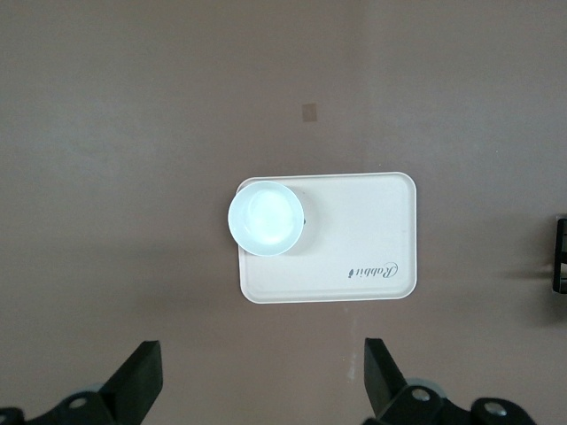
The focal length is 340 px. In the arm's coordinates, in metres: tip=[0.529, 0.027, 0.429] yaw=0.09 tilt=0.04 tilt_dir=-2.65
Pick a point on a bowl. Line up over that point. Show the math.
Bowl: at (267, 221)
Spot straight below the gripper: (288, 228)
Offset right in the image ≈ -0.035 m
Offset up in the image ≈ 0.011 m
Image right, in the arm's axes = (cos(yaw), sin(yaw)) = (cos(0.09), sin(0.09)) = (0.996, 0.090)
Image up, in the arm's axes = (-sin(yaw), cos(yaw)) = (-0.090, 0.996)
Move = offset right × image right + offset up × image up = -0.035 × (0.996, 0.090) + 0.011 × (-0.090, 0.996) = (-0.036, 0.008) m
Goal = tip + move = (0.529, 0.027) + (-0.036, 0.008) = (0.493, 0.035) m
Distance to move = √((-0.036)² + 0.008²) = 0.037 m
Already lined up (within 0.02 m)? 0.037 ≥ 0.02, so no
